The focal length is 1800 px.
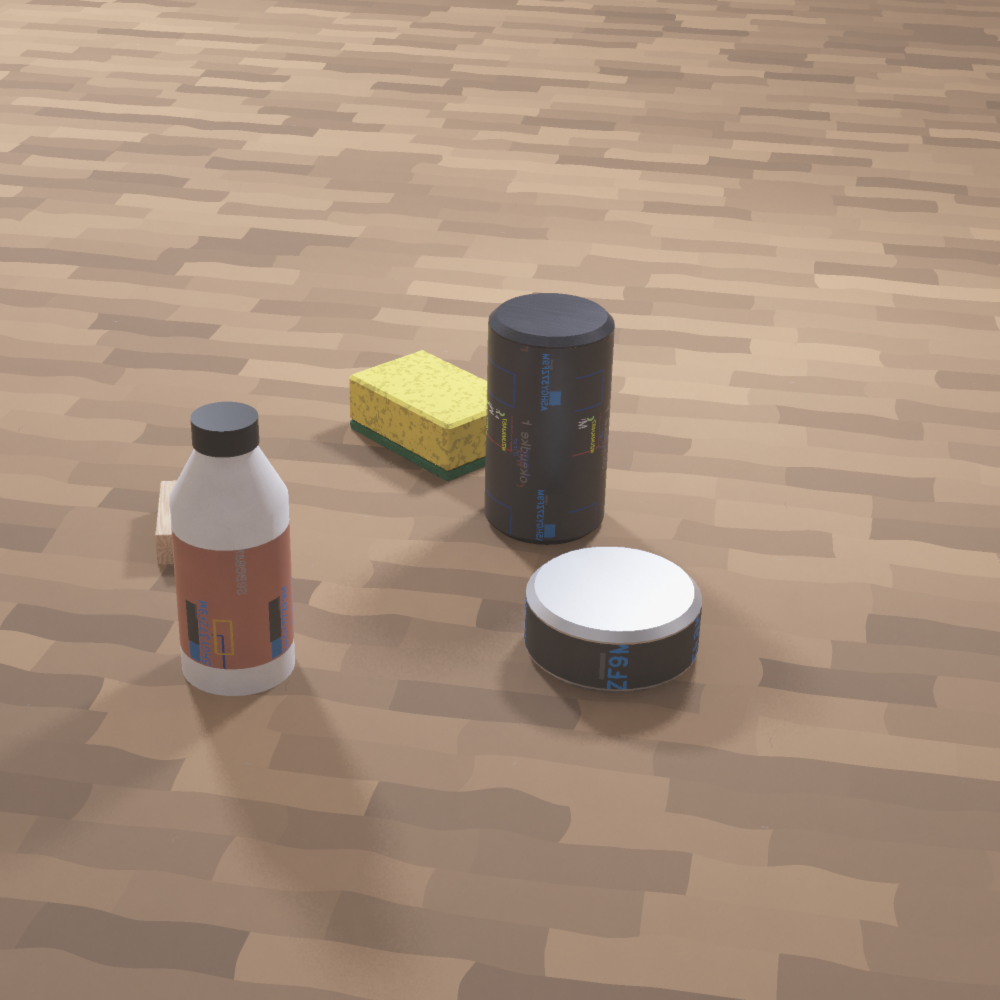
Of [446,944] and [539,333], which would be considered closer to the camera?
[446,944]

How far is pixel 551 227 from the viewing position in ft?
4.59

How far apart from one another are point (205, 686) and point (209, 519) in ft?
0.30

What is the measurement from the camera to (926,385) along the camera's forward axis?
45.68 inches

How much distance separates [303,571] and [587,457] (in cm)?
16.0

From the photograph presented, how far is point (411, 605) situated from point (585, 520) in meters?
0.11

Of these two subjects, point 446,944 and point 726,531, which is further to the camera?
point 726,531

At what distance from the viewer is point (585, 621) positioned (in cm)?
84.1

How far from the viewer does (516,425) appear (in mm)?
938

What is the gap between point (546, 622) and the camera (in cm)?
84.7

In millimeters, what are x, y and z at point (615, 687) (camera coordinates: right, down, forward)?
(54, 88, 845)

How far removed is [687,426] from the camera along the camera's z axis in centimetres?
110.1

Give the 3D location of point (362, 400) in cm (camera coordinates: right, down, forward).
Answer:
(-8.1, -5.9, 106.8)

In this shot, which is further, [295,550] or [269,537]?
[295,550]

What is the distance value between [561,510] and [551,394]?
2.71 inches

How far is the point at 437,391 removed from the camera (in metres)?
1.05

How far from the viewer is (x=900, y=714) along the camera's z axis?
841mm

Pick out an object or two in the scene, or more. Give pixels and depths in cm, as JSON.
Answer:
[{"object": "sponge", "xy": [423, 413], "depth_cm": 102.9}]
